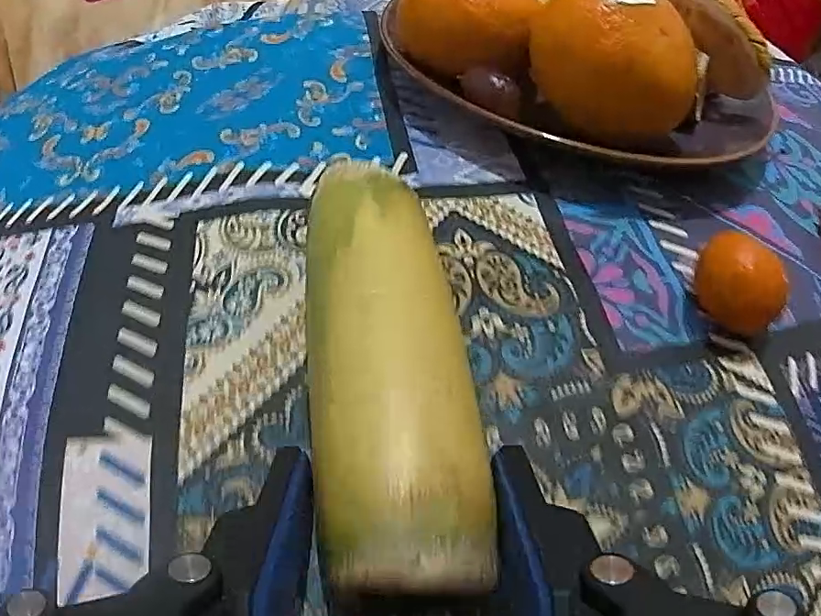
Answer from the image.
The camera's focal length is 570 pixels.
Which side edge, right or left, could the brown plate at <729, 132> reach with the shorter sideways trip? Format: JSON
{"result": "right"}
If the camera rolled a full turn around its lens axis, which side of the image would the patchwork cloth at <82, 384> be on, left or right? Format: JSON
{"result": "left"}
